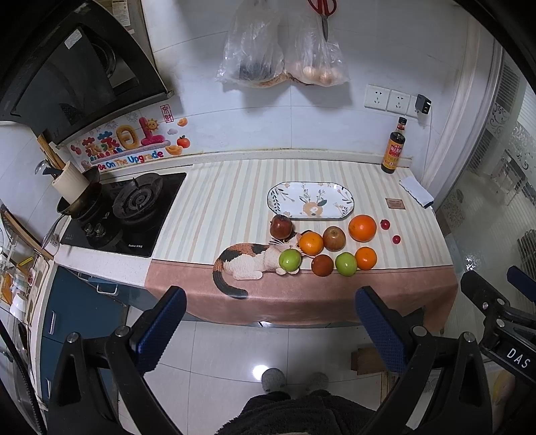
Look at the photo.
**If a lidar swept both from the same distance, which of the dark brown fruit seen at (281,225) or the oval flowered plate seen at (296,200) would it hit with more beams?**
the oval flowered plate

**A lid slides in horizontally and hides the dark brown fruit seen at (281,225) only after hiding the bottle seen at (397,139). From which side of the image does it enter: left or right?**
right

**Standing equally far from each, which of the oval flowered plate seen at (296,200) or the dark brown fruit seen at (281,225) would call for the shorter focal length to fill the shot?**
the oval flowered plate

**A gripper sweeps horizontally across the image from the left edge to the right edge. Which does it pass first, the dark brown fruit seen at (281,225) or the bottle seen at (397,139)?**
the dark brown fruit

